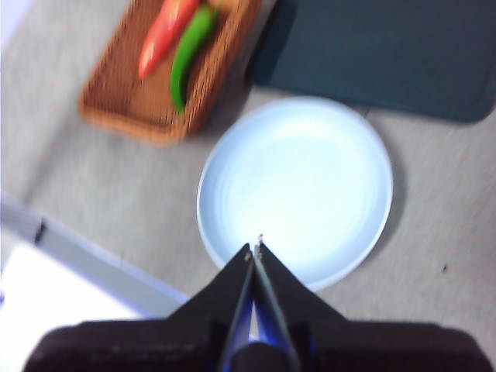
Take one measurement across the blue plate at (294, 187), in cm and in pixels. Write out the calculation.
Physical size: about 20.1 cm
Edge pixels: (205, 167), (389, 212)
Size in the image = sqrt((389 - 205)^2 + (212 - 167)^2) = 189 px
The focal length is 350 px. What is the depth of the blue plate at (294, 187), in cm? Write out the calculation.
Distance = focal length * physical size / size in the image = 350 * 20.1 / 189 = 37.2 cm
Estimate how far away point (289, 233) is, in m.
0.35
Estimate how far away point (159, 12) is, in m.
0.49
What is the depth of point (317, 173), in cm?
36.0
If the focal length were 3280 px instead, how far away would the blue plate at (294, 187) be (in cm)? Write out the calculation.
Distance = focal length * physical size / size in the image = 3280 * 20.1 / 189 = 348.8 cm
